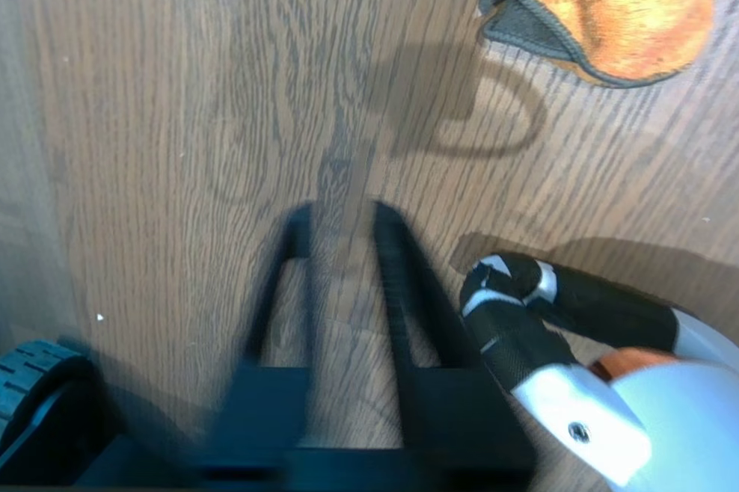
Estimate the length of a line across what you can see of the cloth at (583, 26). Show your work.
Actual size ≈ 9.8 cm
Edge pixels: (482, 26), (711, 26)
Apparent size = 711 - 482 = 229 px
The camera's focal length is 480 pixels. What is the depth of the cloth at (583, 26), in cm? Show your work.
Distance from the camera = focal length * actual size / apparent size = 480 * 9.8 / 229 = 20.5 cm
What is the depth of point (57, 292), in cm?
47.6
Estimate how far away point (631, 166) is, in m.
0.27
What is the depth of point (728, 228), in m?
0.27
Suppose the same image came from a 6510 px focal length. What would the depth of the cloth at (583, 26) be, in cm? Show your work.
Distance from the camera = focal length * actual size / apparent size = 6510 * 9.8 / 229 = 278.6 cm
